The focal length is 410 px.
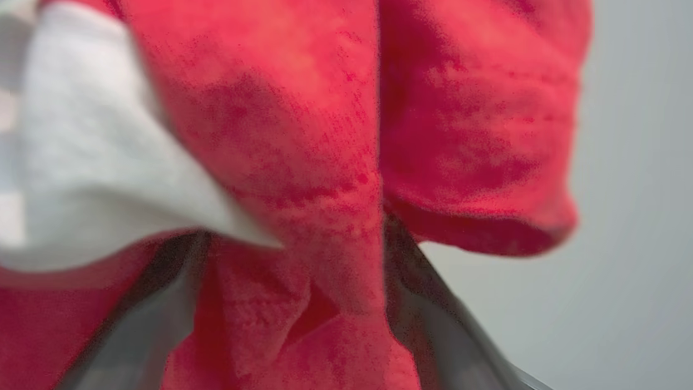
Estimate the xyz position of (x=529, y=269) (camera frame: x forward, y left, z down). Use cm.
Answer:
(63.0, -25.6, 10.6)

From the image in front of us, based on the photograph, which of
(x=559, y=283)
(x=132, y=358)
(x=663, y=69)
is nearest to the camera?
(x=132, y=358)

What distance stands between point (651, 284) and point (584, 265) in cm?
7.2

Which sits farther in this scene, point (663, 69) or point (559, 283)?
point (559, 283)

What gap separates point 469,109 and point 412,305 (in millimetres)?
40

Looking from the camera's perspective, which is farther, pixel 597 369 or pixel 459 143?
pixel 597 369

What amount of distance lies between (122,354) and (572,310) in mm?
669

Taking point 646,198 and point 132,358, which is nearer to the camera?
point 132,358

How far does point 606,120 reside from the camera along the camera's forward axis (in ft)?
1.735

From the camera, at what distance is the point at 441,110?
0.069 meters

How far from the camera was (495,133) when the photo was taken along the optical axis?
0.070 m

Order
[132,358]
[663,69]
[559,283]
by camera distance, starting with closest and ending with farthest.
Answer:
[132,358]
[663,69]
[559,283]

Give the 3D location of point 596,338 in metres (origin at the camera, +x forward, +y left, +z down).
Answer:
(0.619, -0.338, 0.197)

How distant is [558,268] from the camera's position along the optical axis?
61.1cm

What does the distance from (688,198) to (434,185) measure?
0.572 metres

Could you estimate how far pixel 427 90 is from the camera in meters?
0.069

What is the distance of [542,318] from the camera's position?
0.645 metres

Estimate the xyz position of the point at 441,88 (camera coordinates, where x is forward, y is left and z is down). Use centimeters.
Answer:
(6.7, -1.5, -1.7)

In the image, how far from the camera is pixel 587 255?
589mm

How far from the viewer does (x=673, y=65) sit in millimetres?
482

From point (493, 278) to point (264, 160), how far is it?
657 mm

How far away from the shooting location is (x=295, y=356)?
108 millimetres

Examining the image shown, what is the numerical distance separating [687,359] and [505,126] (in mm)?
676
